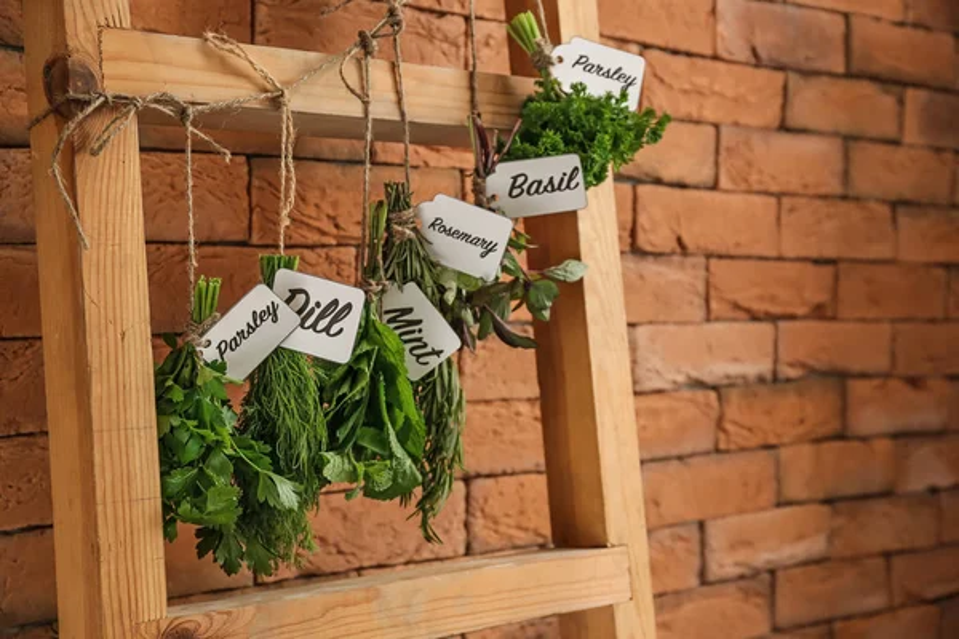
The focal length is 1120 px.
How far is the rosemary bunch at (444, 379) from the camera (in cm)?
107.7
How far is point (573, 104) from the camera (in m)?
1.109
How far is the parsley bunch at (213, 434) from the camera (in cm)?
92.9
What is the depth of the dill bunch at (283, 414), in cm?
96.8
